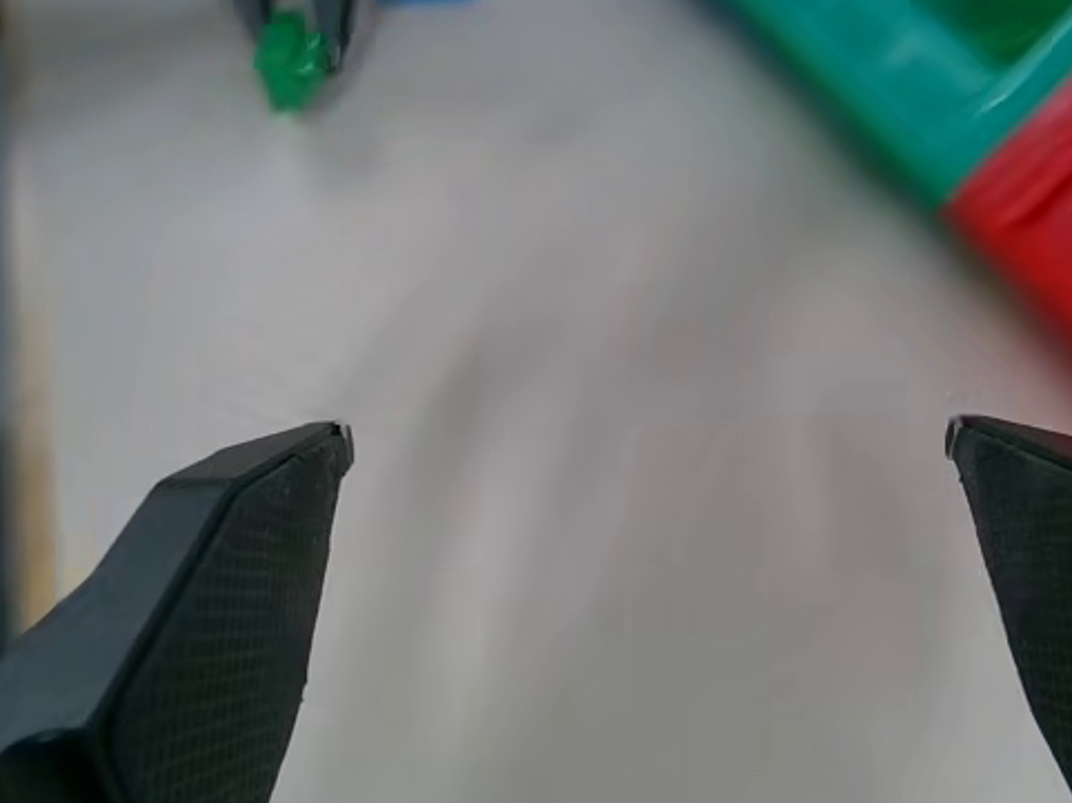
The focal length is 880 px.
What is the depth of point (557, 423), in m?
0.18
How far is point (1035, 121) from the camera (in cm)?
18.0
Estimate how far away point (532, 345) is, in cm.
19.5
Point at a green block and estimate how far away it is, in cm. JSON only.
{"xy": [292, 56], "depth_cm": 24.3}
